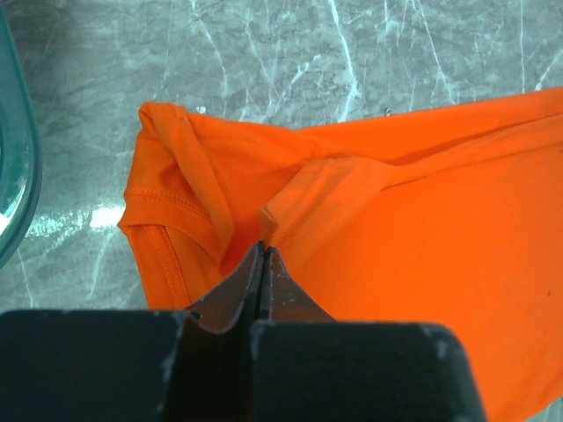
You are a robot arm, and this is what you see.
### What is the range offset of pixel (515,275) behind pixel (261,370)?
0.348 m

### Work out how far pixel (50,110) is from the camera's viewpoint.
0.235 m

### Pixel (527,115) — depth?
0.386 m

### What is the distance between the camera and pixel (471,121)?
0.356 m

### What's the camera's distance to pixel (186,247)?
0.248 m

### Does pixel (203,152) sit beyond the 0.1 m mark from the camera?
Yes

